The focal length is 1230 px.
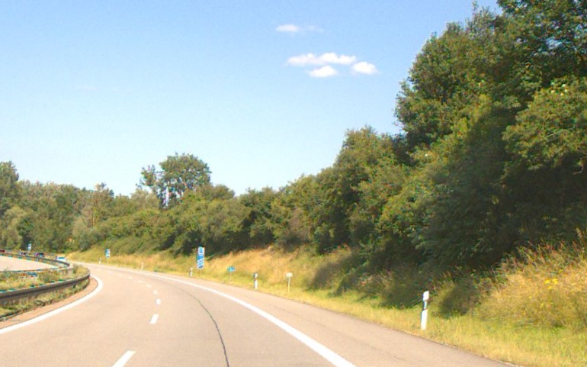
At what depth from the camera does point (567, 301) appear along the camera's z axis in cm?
3110

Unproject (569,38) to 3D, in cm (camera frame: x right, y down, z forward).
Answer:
(880, -438, 3997)

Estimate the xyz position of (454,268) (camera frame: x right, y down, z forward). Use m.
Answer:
(6.41, 3.23, 49.14)

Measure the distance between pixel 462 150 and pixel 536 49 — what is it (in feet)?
34.2

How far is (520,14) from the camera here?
39928 mm

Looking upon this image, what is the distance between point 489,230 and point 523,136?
9214 mm

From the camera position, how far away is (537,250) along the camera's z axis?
40731mm

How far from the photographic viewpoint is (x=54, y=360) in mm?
20250

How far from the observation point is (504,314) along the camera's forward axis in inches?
1468

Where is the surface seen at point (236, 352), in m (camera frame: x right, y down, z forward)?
(-1.03, 2.94, 22.35)

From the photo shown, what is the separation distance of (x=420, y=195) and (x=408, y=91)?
753 inches

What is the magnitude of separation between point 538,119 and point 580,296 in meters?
7.12

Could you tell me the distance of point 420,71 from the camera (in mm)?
64488

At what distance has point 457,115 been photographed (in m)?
62.3

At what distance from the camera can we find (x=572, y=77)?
3871 centimetres

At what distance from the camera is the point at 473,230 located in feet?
149

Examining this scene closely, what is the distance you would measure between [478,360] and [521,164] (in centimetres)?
1999

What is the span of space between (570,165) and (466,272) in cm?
521
